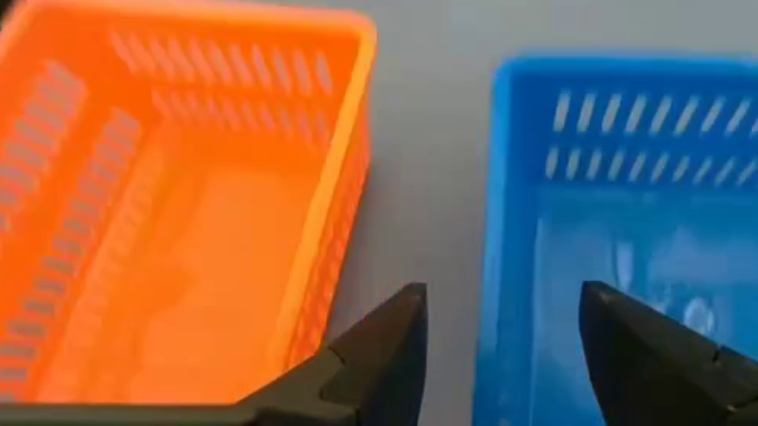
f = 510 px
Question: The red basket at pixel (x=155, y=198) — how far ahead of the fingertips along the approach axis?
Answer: 2.9 inches

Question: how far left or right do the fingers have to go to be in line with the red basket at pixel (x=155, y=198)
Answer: left 4.6 inches

